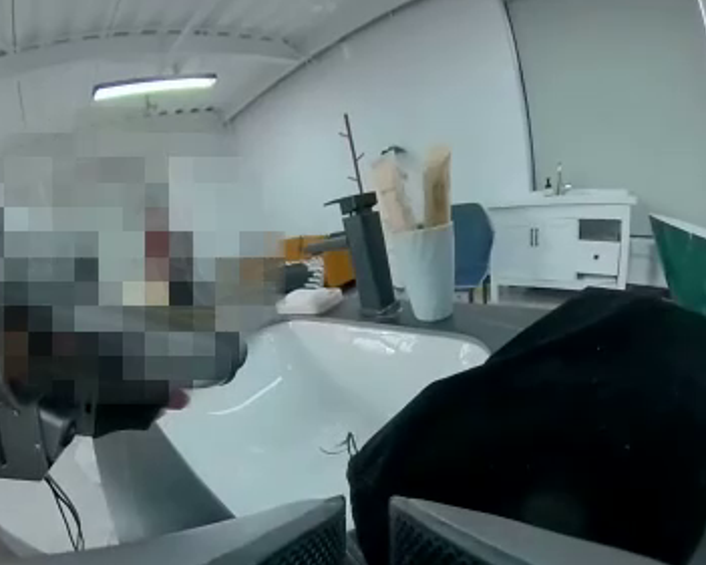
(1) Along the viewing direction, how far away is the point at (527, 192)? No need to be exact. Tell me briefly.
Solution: Approximately 8 feet.
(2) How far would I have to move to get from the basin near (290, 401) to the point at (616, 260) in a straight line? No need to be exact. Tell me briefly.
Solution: Close to 7 feet.
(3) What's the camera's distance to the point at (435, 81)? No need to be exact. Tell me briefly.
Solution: The point at (435, 81) sits about 9 feet away.
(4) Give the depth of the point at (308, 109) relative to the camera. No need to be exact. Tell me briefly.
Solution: Maybe 12 feet.
